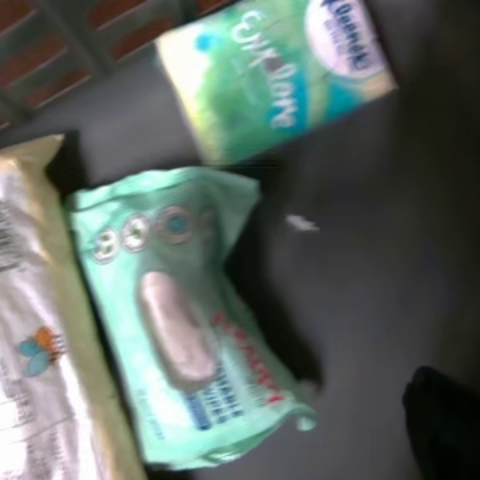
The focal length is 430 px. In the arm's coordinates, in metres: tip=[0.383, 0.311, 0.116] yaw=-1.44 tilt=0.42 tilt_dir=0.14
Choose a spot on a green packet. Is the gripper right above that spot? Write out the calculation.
Green packet: pixel (211, 391)
Where the gripper would land: (193, 330)
Error right in the picture ≈ 0.006 m
Error up in the picture ≈ -0.022 m
Picture right, in the arm's axes = (cos(yaw), sin(yaw)) = (cos(-1.44), sin(-1.44)) = (0.130, -0.991)
Picture up, in the arm's axes = (-sin(yaw), cos(yaw)) = (0.991, 0.130)
Move = error right × picture right + error up × picture up = 0.006 × (0.130, -0.991) + (-0.022) × (0.991, 0.130) = (-0.021, -0.009) m
Goal = tip + move = (0.383, 0.311) + (-0.021, -0.009) = (0.362, 0.302) m
Distance to move = √((-0.021)² + (-0.009)²) = 0.023 m
Lined up (within 0.02 m)? 0.023 ≥ 0.02, so no
